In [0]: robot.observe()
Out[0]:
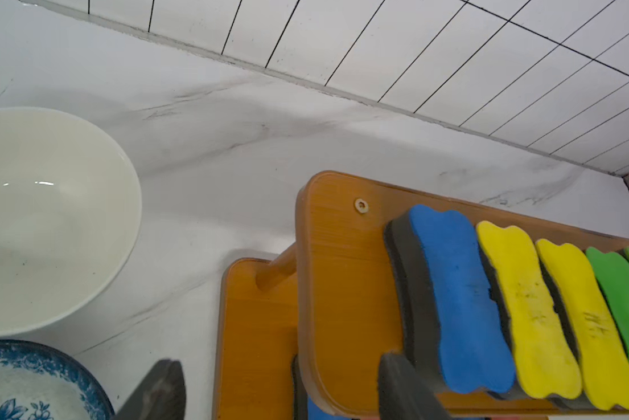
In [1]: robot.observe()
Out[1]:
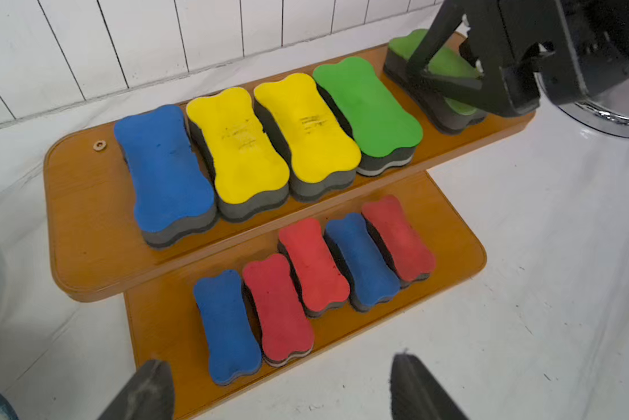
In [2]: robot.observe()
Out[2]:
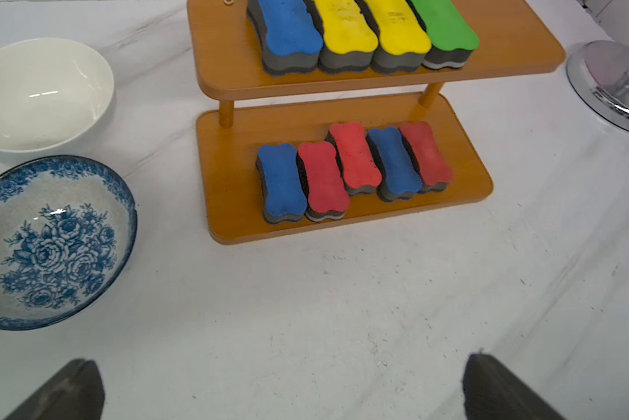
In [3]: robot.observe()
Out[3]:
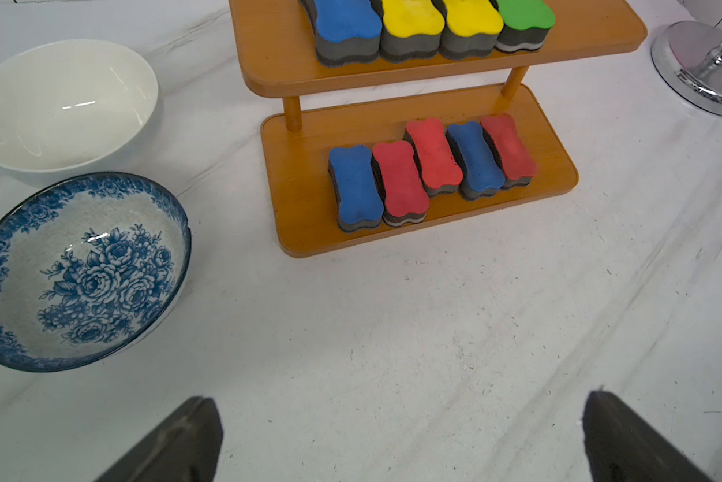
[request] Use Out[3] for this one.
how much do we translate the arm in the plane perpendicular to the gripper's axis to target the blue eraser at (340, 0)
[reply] left: 0.028 m; up: 0.078 m
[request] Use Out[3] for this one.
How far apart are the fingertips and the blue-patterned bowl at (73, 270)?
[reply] approx. 0.281 m
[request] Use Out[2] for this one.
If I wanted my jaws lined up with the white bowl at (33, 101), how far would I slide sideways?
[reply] left: 0.221 m
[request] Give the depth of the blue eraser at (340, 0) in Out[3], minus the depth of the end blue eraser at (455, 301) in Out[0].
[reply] 0.067 m
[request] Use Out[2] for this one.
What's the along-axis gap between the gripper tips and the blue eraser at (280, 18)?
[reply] approx. 0.197 m
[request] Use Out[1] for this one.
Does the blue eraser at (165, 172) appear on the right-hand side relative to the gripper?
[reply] no
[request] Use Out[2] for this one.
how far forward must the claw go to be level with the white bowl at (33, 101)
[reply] approx. 0.278 m
